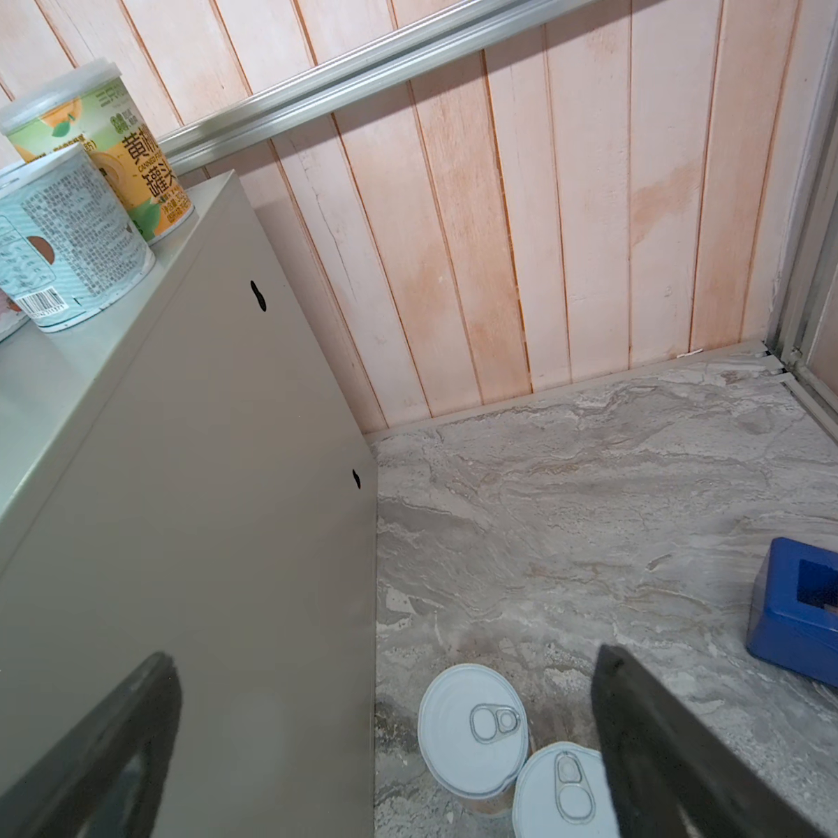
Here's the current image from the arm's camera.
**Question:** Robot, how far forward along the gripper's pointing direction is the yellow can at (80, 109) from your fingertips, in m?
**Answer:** Approximately 0.244 m

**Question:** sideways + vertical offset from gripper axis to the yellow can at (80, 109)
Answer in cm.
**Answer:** Left 16.1 cm; up 11.1 cm

